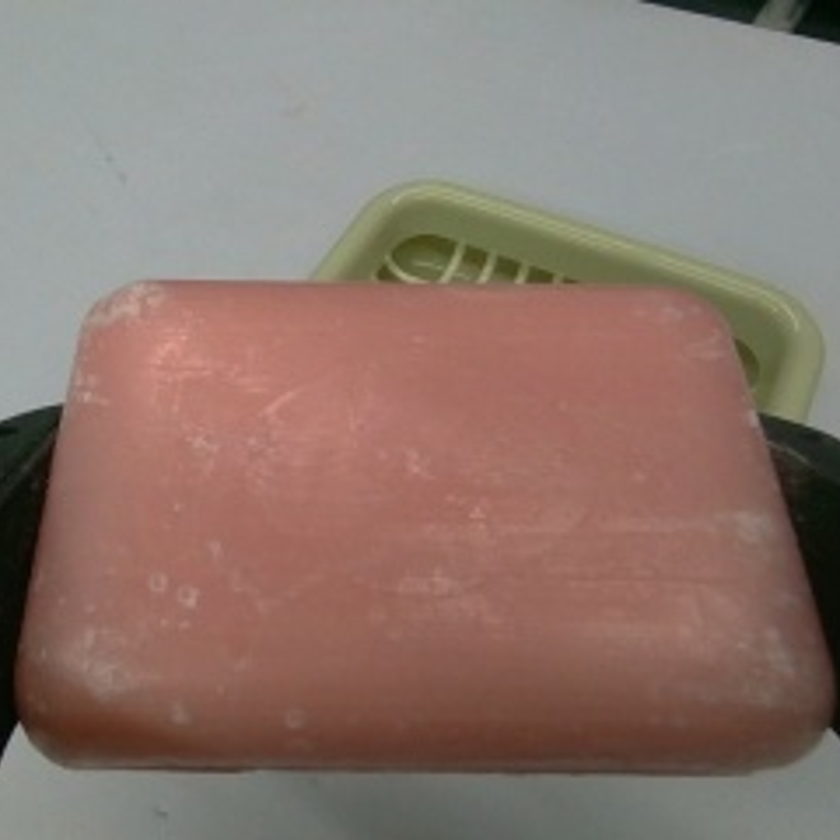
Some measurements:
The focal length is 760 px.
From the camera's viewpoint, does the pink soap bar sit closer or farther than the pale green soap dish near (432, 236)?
closer

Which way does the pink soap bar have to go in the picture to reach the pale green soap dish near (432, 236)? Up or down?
up

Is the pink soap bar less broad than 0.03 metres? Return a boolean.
false

